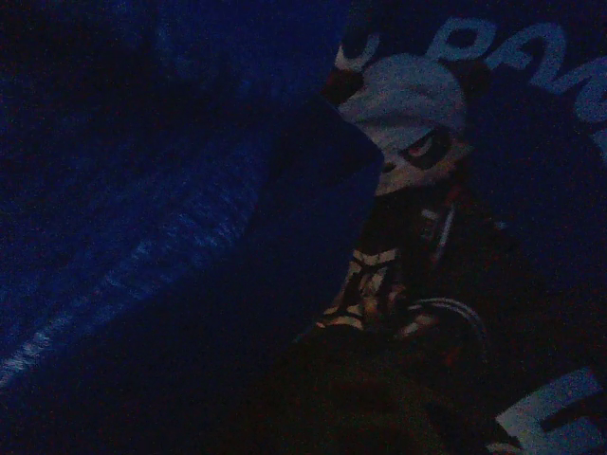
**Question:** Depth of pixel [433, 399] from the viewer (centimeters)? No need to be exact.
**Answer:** 7 cm

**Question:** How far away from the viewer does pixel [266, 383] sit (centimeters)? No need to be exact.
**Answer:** 7 cm

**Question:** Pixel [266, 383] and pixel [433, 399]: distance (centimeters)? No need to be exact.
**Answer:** 3 cm

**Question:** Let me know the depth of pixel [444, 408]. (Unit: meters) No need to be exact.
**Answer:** 0.06 m

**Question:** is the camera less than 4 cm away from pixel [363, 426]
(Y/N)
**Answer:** N

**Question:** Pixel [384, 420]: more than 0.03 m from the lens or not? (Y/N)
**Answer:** Y

